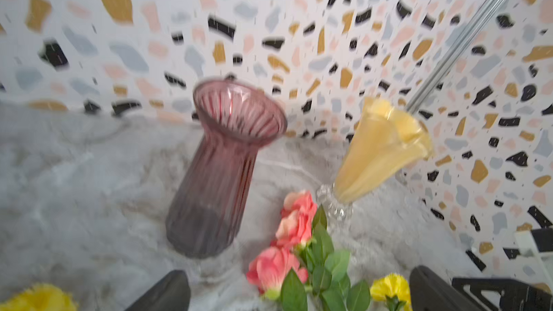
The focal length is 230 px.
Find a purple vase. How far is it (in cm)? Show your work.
Pixel: (200, 218)
Endpoints: (208, 256), (245, 85)
Span in pixels = sqrt((245 - 208)^2 + (256 - 85)^2) = 175 px
True span: about 22.1 cm
Depth = focal length * true span / span in pixels = 230 * 22.1 / 175 = 29.0 cm
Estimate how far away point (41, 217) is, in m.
0.277
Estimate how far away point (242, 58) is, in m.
0.477
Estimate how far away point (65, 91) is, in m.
0.391
